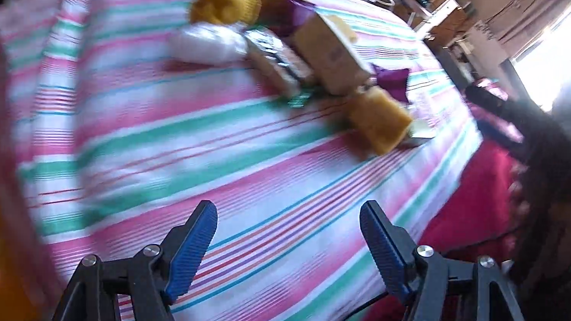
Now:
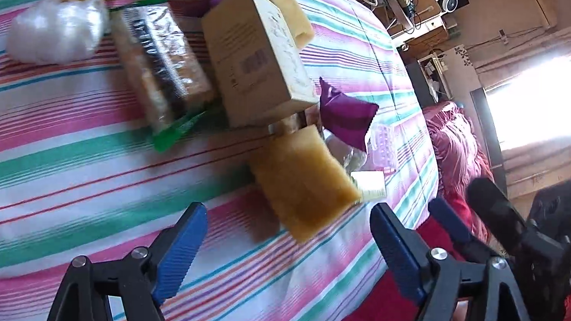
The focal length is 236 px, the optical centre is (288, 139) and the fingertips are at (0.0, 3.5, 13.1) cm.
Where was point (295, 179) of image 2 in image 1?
[374, 114]
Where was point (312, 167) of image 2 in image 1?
[382, 106]
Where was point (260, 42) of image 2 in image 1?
[336, 43]
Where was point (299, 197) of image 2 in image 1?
[379, 124]
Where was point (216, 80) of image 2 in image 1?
[314, 69]
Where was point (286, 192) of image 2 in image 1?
[371, 123]
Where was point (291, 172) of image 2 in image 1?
[371, 111]
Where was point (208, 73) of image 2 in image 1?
[309, 65]
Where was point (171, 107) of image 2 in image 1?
[297, 83]
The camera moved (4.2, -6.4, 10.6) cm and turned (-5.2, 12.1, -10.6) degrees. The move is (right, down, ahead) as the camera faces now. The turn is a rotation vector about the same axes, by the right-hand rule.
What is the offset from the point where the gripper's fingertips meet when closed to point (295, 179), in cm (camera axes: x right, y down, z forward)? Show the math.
Same point in image 1: (374, 114)
Lens distortion: small
Corrected for the turn = (374, 114) rotated by (5.2, -12.1, 10.6) degrees = (327, 105)
Parallax in y = 105 - 179 = -74 px
Pixels from centre = 105 - 139 = -34 px
Depth = (focal length * move down - pixels from centre * move ahead) / parallax = (236 * (-6.4) - (-34) * 10.6) / (-74) = (-1510.4 - (-360.4)) / (-74) = -1150 / (-74) = 15.5 cm
Right of the camera = (x - centre x) * depth / focal length = (295 - 288) * 15.5 / 236 = 0.5 cm
Down from the camera = (y - centre y) * depth / focal length = (179 - 139) * 15.5 / 236 = 2.6 cm
From the fingertips = (right, down, depth) - fingertips = (0.5, 2.6, 15.5) - (0.0, 3.5, 13.1) = (0.5, -0.9, 2.4) cm
Is that point where the fingertips would close? no
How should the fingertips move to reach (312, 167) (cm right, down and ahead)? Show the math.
Same point in image 1: (382, 106)
Lens distortion: small
Corrected for the turn = (382, 106) rotated by (5.2, -12.1, 10.6) degrees = (335, 99)
Parallax in y = 99 - 167 = -68 px
Pixels from centre = 99 - 139 = -40 px
Depth = (focal length * move down - pixels from centre * move ahead) / parallax = (236 * (-6.4) - (-40) * 10.6) / (-68) = (-1510.4 - (-424)) / (-68) = -1086.4 / (-68) = 16.0 cm
Right of the camera = (x - centre x) * depth / focal length = (312 - 288) * 16.0 / 236 = 1.6 cm
Down from the camera = (y - centre y) * depth / focal length = (167 - 139) * 16.0 / 236 = 1.9 cm
From the fingertips = (right, down, depth) - fingertips = (1.6, 1.9, 16.0) - (0.0, 3.5, 13.1) = (1.6, -1.6, 2.9) cm
Is that point where the fingertips would close? no
